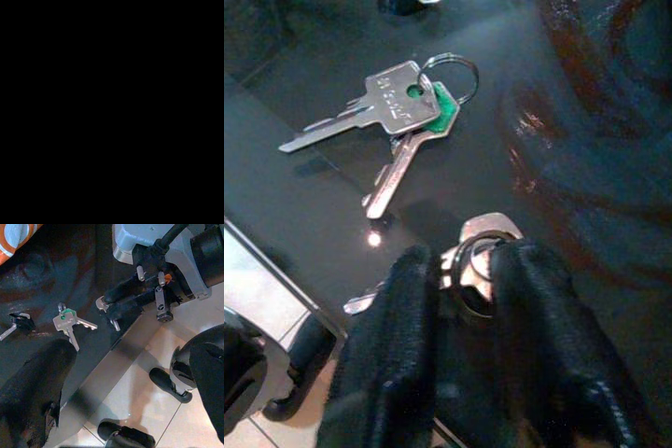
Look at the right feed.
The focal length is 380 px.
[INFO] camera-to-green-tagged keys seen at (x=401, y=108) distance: 116 mm
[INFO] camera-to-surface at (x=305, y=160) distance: 121 mm
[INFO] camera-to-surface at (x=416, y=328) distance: 68 mm
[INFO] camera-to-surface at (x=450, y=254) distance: 112 mm
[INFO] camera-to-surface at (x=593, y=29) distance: 139 mm
